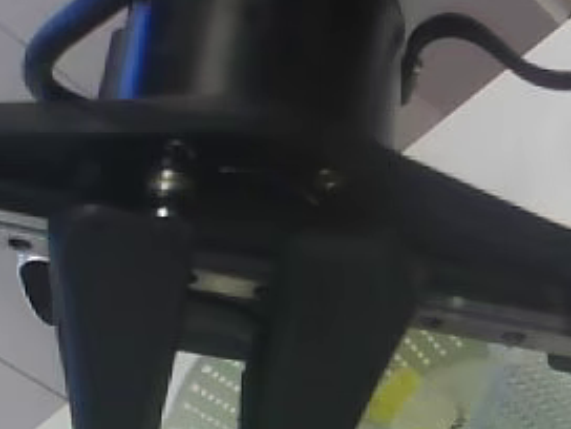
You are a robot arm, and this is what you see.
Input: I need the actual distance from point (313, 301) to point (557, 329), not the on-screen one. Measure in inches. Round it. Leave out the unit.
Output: 2
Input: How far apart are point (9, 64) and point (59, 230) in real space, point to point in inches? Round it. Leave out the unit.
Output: 59
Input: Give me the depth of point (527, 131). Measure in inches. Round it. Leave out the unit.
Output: 24
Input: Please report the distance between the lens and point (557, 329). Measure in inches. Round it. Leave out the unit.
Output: 7
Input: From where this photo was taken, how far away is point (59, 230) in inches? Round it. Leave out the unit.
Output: 7
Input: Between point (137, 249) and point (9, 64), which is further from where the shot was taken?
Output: point (9, 64)
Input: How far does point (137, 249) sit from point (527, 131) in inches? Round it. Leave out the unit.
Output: 19
